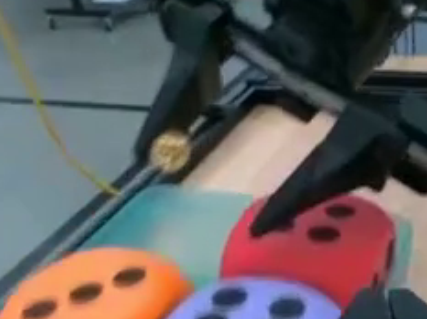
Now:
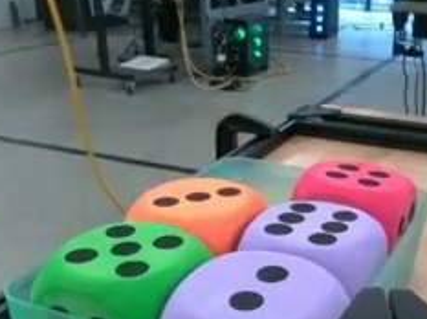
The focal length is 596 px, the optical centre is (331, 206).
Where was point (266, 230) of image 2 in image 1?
out of view
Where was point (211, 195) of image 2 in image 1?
[105, 287]
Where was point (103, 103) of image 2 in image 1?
[82, 45]
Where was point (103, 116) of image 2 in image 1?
[83, 59]
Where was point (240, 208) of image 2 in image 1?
[144, 307]
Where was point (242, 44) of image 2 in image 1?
out of view
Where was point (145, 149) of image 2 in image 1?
[131, 91]
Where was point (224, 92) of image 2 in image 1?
hidden
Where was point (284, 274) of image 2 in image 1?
out of view
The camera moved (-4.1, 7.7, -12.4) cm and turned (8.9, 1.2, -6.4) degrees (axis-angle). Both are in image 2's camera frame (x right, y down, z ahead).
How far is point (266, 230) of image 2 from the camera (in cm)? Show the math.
In image 1: out of view, so can't triangulate
Depth ≈ 35.3 cm
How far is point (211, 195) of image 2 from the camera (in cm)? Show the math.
In image 1: (105, 287)
Lens distortion: small
With the camera's turn undone = (105, 287) rotated by (-8.9, -1.2, 6.4) degrees = (70, 357)
Disparity in y = 357 − 195 = 162 px
Pixels from centre = 357 − 206 = 151 px
Depth = (focal length × move down − pixels from centre × move ahead) / disparity = (596 × 7.7 − 151 × (-12.4)) / 162 = (4589.2 − (-1872.4)) / 162 = 6461.6 / 162 = 39.9 cm
